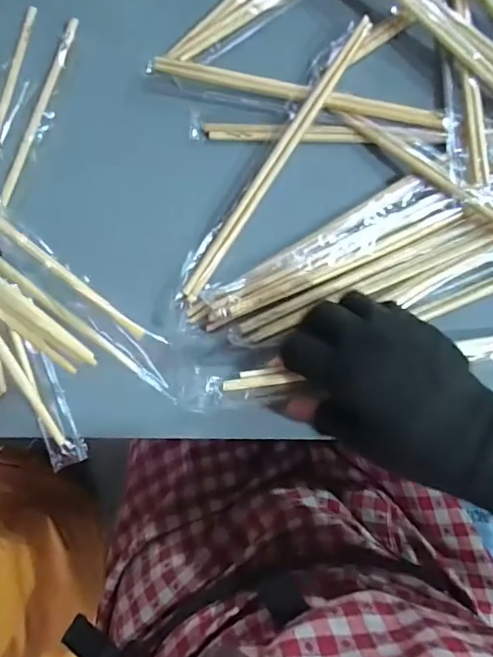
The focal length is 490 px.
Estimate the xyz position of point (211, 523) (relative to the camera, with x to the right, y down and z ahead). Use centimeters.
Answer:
(-3.1, 17.0, 42.6)

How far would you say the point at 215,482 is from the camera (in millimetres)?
445

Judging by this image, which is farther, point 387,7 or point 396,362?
point 387,7

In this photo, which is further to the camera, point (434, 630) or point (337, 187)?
point (337, 187)

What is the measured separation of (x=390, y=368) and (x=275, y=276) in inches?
4.62

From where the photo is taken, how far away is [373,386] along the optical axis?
0.269m

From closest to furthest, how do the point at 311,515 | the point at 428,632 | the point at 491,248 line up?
the point at 428,632, the point at 491,248, the point at 311,515

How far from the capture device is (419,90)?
37.3 centimetres

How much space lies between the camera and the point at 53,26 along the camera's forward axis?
1.265ft

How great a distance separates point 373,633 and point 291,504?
0.147 m

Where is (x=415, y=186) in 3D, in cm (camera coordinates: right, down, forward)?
(12.3, -10.3, 35.4)

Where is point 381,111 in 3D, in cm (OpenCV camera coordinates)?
(10.0, -16.0, 36.1)

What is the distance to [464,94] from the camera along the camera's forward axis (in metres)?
0.349

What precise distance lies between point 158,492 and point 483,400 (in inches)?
11.74

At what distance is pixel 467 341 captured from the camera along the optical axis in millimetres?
348

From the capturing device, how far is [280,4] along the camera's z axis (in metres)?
0.380

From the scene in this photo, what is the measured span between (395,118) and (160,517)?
1.223 feet

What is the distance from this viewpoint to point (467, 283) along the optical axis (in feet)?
1.134

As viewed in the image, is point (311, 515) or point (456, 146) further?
point (311, 515)

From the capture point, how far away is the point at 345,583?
1.115 feet

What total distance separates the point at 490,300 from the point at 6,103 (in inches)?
15.51

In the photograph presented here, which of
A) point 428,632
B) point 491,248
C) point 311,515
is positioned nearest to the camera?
point 428,632

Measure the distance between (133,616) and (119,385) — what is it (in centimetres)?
19.9
